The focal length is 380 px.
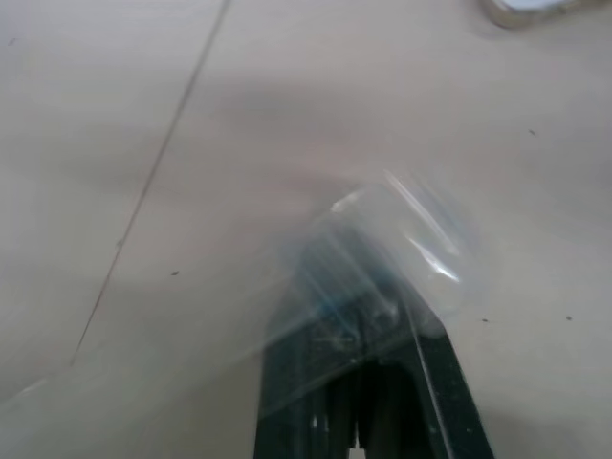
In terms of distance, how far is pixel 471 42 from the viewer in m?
0.108

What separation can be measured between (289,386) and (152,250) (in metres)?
0.072

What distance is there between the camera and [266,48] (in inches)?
4.74

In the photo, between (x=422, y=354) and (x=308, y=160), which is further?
(x=308, y=160)

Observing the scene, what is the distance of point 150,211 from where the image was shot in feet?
0.375

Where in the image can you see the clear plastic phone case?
[397, 249]

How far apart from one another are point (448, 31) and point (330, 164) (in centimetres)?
5.4

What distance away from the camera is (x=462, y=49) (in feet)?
0.356

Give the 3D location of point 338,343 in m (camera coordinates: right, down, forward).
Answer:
(0.005, 0.019, 0.064)

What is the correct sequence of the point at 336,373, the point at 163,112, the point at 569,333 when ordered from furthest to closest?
the point at 163,112
the point at 569,333
the point at 336,373

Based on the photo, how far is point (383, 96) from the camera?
0.109 metres

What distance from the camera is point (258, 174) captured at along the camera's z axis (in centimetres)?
11.1

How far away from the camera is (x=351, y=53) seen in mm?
114

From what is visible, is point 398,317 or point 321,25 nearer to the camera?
point 398,317

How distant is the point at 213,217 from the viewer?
111mm

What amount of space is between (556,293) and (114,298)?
0.120 m

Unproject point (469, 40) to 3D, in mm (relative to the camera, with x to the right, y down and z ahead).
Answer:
(48, -56, 109)
